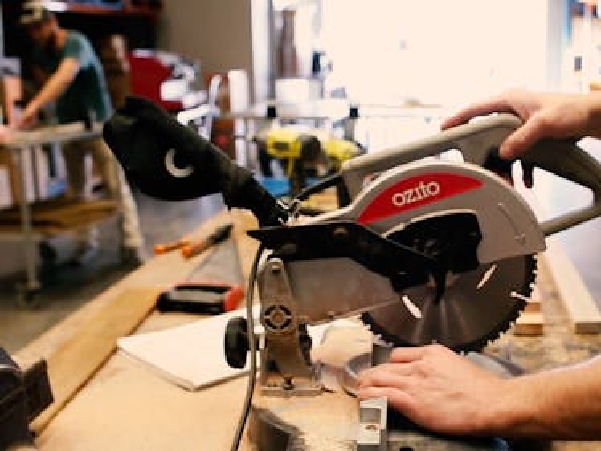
* **the wooden plank at x=105, y=325 depth (from camera) (m):** 1.78
* **the miter saw depth estimate (m):** 1.33
* **viewer distance to point x=453, y=235 (m):** 1.35
* **real distance the wooden plank at x=105, y=325 to the miter saw at x=370, y=243 (m):** 0.62
* **point x=375, y=217 depth estimate (m):** 1.34
